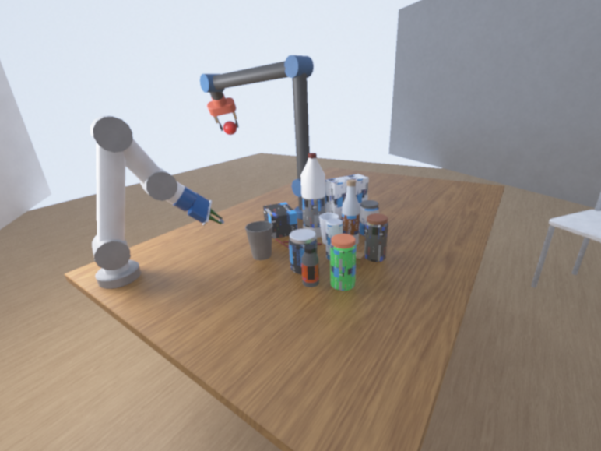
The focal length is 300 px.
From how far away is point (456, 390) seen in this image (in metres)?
1.30

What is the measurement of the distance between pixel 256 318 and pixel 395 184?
4.265 ft

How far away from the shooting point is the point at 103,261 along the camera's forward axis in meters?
0.86

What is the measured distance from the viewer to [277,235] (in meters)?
1.16

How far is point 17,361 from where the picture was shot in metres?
1.55

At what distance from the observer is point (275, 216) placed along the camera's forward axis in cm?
112.7

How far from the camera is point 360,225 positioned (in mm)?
1133

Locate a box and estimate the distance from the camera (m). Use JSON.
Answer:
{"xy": [281, 219], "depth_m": 1.136}

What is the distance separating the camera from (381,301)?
2.568 ft

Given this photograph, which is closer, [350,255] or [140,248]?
[350,255]

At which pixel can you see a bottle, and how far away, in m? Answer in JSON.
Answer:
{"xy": [351, 212], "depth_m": 1.025}

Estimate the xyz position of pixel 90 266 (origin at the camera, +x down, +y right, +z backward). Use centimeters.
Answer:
(14.1, -71.4, -102.0)

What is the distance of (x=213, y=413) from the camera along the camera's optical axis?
125.4 centimetres

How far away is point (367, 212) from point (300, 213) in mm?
328

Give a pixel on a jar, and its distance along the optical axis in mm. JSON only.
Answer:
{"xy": [298, 246], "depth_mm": 874}

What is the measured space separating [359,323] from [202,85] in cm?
118.6

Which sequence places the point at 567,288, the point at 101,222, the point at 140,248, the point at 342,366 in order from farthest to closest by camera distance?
the point at 567,288 → the point at 140,248 → the point at 101,222 → the point at 342,366

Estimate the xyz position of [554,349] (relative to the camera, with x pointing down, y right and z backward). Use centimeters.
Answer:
(60.6, 124.3, -147.9)

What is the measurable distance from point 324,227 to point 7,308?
2.27 m
